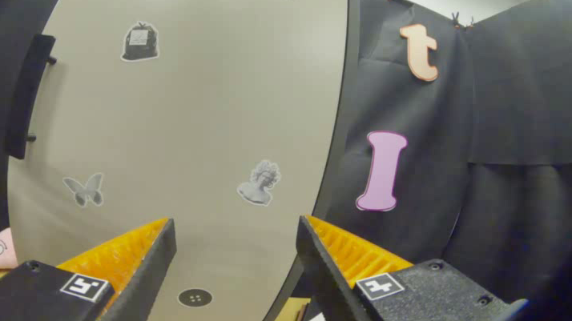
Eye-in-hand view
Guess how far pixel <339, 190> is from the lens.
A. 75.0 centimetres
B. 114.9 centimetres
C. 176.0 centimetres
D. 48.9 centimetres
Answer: A. 75.0 centimetres
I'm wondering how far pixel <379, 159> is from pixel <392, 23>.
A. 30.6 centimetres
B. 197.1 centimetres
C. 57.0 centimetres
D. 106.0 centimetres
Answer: C. 57.0 centimetres
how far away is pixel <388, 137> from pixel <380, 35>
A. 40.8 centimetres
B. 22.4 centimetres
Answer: A. 40.8 centimetres
